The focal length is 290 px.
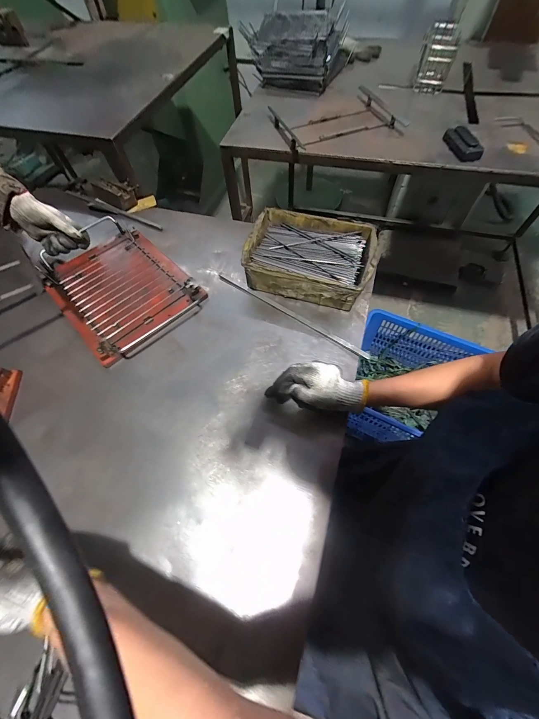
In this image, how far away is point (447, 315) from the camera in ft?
4.470

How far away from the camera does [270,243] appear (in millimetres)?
602

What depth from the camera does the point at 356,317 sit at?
56.9cm

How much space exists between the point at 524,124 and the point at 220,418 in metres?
0.965

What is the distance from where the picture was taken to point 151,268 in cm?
64.7

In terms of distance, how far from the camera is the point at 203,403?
0.503 m

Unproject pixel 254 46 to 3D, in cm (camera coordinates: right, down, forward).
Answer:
(-4.5, -91.5, 83.5)

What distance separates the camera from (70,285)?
0.624 meters

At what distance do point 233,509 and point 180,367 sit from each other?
0.861 feet

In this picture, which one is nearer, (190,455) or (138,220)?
(190,455)

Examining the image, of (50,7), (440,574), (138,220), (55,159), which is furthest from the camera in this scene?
(55,159)

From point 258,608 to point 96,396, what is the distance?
40.7 centimetres

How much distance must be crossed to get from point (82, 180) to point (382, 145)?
1971 millimetres

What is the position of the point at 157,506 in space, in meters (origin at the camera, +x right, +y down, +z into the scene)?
(-0.169, 0.220, 0.429)

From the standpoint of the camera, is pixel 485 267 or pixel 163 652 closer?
pixel 163 652

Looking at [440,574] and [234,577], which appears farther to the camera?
[234,577]

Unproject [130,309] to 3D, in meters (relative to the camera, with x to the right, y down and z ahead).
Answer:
(-0.293, -0.106, 0.603)

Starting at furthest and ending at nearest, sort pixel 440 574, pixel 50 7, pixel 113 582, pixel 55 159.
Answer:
pixel 55 159 → pixel 50 7 → pixel 113 582 → pixel 440 574

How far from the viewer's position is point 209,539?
0.414 meters

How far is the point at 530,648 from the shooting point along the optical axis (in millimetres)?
163

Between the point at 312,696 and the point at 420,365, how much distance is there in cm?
103.4

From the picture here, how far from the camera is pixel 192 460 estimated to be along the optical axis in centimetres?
45.9

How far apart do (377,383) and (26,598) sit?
0.477 m
